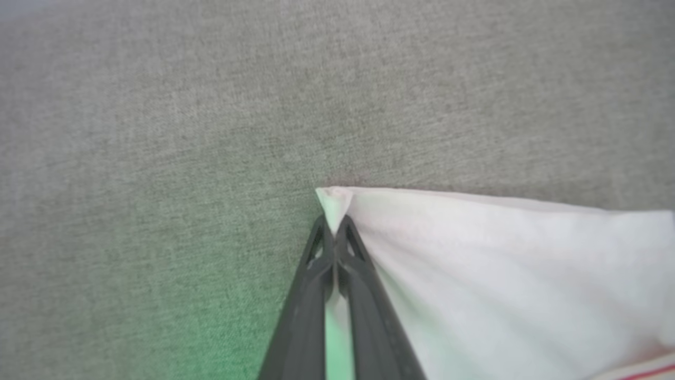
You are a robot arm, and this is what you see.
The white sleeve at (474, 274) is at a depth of 10.4 cm.
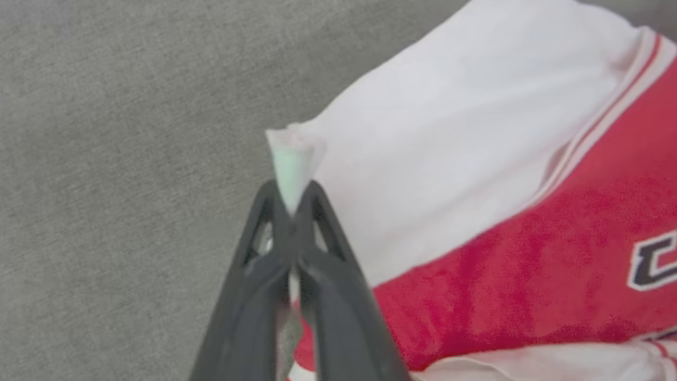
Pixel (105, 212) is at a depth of 22.6 cm.
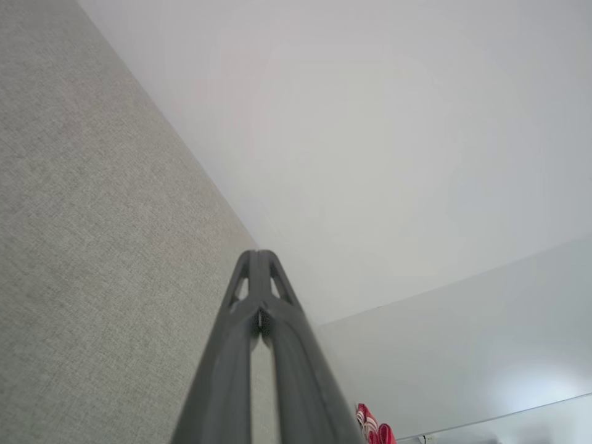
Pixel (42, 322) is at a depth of 14.1 cm.
